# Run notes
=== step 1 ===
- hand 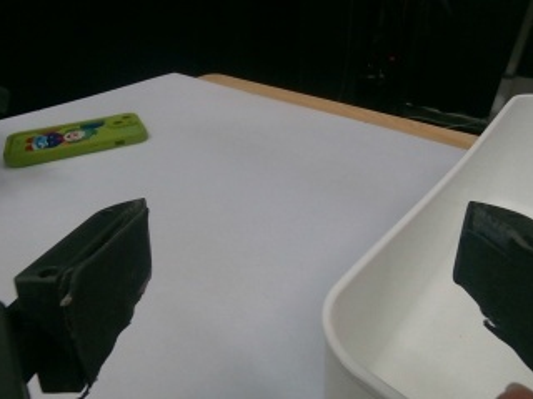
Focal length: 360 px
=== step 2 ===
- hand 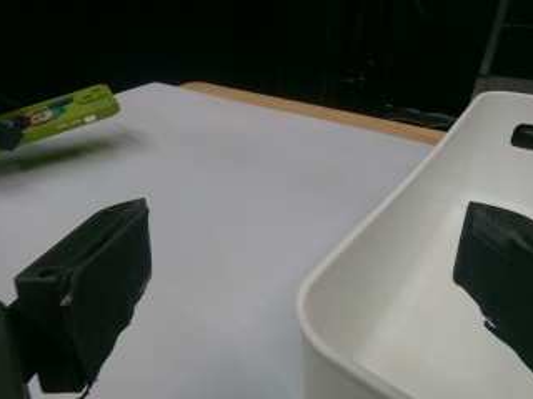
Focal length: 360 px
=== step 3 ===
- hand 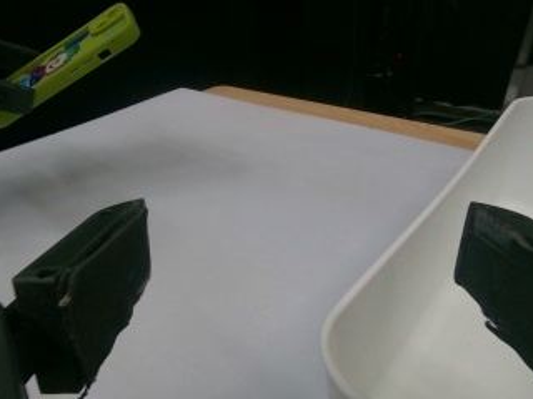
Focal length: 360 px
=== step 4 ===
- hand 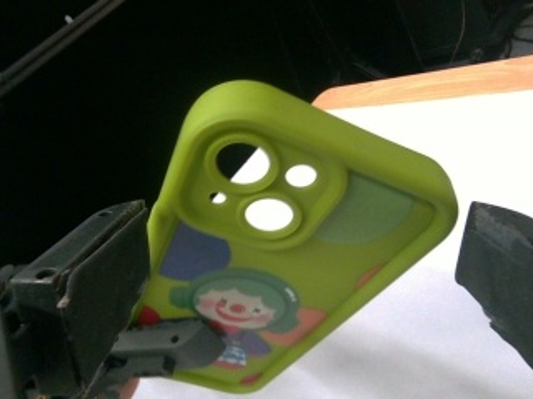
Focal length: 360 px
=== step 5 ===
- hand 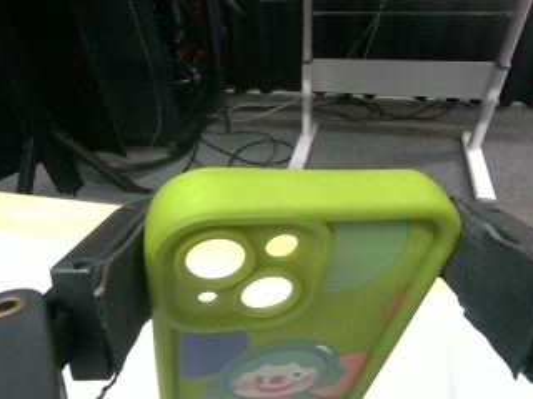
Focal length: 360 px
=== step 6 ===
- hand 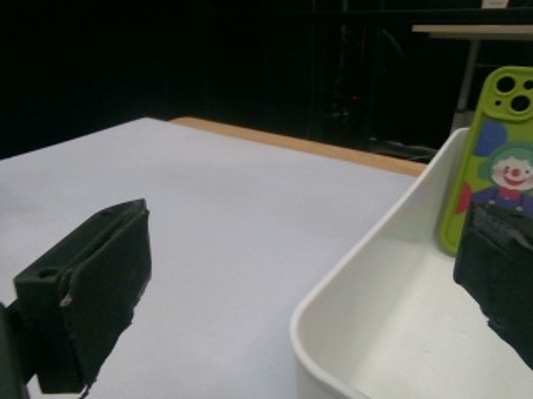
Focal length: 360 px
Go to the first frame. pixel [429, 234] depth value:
17.8 cm
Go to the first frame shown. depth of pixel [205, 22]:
146.9 cm
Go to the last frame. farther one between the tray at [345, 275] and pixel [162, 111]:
pixel [162, 111]
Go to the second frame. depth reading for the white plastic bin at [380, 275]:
18.1 cm
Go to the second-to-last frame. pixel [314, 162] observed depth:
165.4 cm
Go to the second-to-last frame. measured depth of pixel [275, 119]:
197.8 cm
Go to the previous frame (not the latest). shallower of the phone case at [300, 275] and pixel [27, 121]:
the phone case at [300, 275]
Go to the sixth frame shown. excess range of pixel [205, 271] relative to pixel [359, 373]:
9.3 cm
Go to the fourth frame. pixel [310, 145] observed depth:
8.9 cm
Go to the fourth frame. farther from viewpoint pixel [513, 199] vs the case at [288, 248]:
pixel [513, 199]
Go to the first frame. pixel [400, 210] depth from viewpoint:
30.9 cm
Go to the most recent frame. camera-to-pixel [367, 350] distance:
20.8 cm
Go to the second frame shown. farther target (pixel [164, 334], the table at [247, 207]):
the table at [247, 207]
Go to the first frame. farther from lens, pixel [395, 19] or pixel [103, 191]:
pixel [395, 19]
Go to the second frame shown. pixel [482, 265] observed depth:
8.4 cm
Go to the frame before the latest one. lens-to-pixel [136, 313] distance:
7.7 cm
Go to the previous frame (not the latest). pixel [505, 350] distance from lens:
7.5 cm
